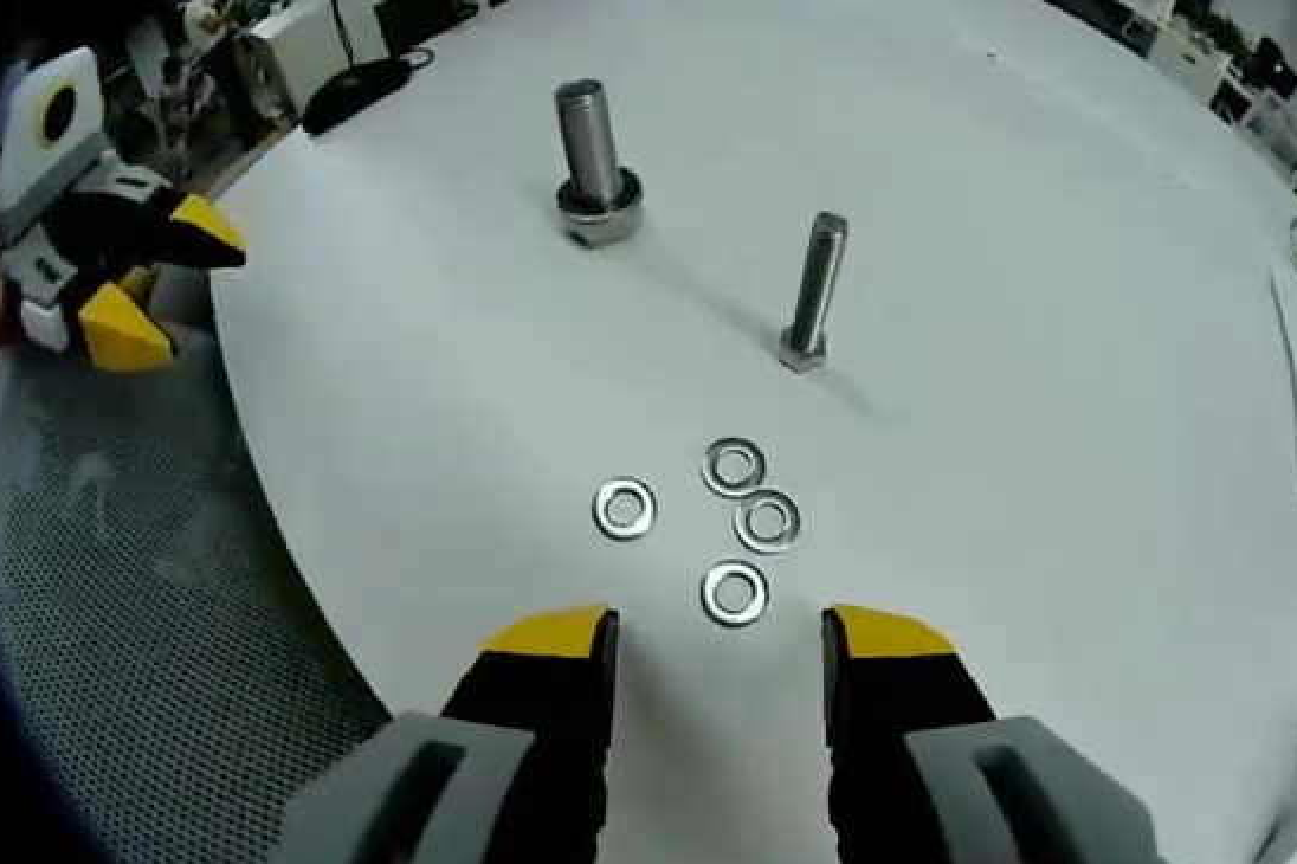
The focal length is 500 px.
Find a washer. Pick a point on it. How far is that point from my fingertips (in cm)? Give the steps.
Where the fingertips would meet: pixel (737, 597), depth: about 12.8 cm
Washer: pixel (730, 569), depth: about 13.9 cm
Forward = object depth - fingertip depth = 13.9 - 12.8 = 1.1 cm
Right of the fingertips: about -0.1 cm
Down from the fingertips: about -0.4 cm
Straight-line distance = sqrt(forward^2 + right^2 + down^2) = sqrt(1.1^2 + (-0.1)^2 + (-0.4)^2) = 1.2 cm
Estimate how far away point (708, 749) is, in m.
0.11
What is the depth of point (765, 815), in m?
0.10
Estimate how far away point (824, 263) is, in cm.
13.0
